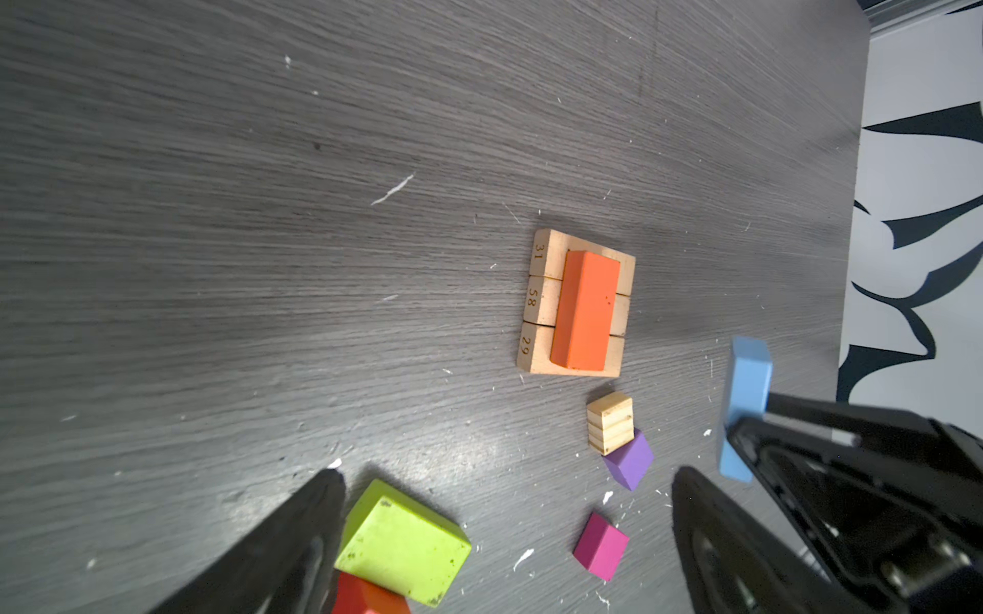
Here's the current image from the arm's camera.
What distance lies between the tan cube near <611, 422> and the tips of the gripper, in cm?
Distance is 15.3 cm.

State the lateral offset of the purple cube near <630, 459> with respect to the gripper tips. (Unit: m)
Estimate: 0.091 m right.

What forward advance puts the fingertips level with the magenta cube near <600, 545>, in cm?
7.2 cm more.

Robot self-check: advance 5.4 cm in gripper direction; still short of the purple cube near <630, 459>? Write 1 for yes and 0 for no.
1

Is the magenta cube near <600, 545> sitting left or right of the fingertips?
Easy: right.

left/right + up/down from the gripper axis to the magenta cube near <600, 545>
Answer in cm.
It's 6.8 cm right and 15.4 cm down in the gripper's frame.

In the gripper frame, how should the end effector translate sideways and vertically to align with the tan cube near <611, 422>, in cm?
The in-plane displacement from the gripper axis to the tan cube near <611, 422> amounts to 7.4 cm right and 8.4 cm down.

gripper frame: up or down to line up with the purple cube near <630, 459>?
To aim directly at the purple cube near <630, 459>, the end effector must shift, in its own frame, down.

